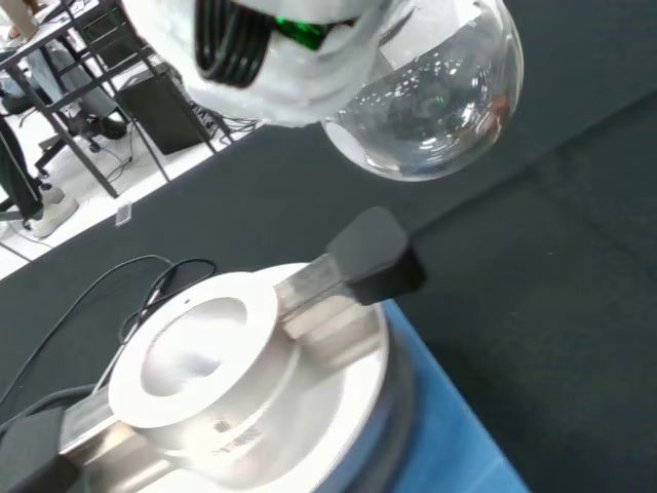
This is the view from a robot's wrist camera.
Operator: Please estimate how far the surface at [622, 272] lies from the surface at [312, 182].
(A) 523 millimeters
(B) 298 millimeters
Robot: B
Operator: From where this photo was taken, how far away is the surface at [28, 43]?
(A) 7317 millimeters
(B) 2844 millimeters
(C) 4562 millimeters
Robot: B
Operator: checking depth order, the surface at [622, 272] or the surface at [312, 182] nearer the camera?
(A) the surface at [622, 272]
(B) the surface at [312, 182]
Robot: A
Operator: What is the direct line distance between the surface at [475, 477] and the surface at [590, 355]?
(A) 117 millimeters
(B) 232 millimeters
(C) 460 millimeters
Robot: A
Operator: How far away does the surface at [590, 355] sit from the point where this was shot?
(A) 311 millimeters
(B) 640 millimeters
(C) 2714 millimeters
(D) 1318 millimeters
Robot: A
Operator: How much distance separates the camera from the surface at [475, 477]?
(A) 226 millimeters
(B) 431 millimeters
(C) 821 millimeters
Robot: A
